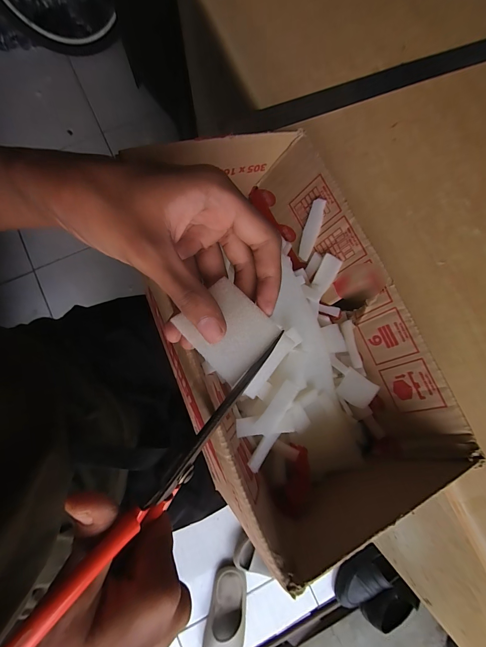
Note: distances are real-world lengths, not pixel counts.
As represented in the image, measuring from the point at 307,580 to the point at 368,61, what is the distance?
48.7cm

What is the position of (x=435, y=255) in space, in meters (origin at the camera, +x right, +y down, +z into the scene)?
(0.196, -0.070, 0.311)

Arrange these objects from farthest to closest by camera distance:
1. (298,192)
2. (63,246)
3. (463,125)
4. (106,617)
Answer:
(63,246) → (463,125) → (298,192) → (106,617)

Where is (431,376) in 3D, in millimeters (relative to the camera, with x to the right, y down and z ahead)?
(146, 40, 239)

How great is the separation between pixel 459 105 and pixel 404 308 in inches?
10.74

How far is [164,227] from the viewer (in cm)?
15.7

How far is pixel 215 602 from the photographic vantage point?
0.886 metres

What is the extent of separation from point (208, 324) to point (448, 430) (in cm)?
20.5

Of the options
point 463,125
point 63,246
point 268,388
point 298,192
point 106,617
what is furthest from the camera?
point 63,246

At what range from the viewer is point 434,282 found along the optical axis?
30.8cm

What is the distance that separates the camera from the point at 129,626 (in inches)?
5.60

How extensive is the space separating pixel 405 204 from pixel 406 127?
0.306 feet

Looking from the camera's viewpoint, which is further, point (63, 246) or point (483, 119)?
point (63, 246)

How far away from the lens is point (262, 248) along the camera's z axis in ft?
0.587

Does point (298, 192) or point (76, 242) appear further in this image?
point (76, 242)

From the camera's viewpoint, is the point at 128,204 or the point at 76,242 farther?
the point at 76,242

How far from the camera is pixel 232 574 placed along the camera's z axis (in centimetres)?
89.0

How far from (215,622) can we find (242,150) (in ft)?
3.761

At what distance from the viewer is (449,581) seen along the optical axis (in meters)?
0.441

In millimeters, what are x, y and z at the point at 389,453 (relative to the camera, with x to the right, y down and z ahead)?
(127, 113, 269)

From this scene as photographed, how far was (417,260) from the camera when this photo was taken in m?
0.310

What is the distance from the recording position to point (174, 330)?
0.182 m

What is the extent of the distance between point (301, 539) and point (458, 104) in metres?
0.458
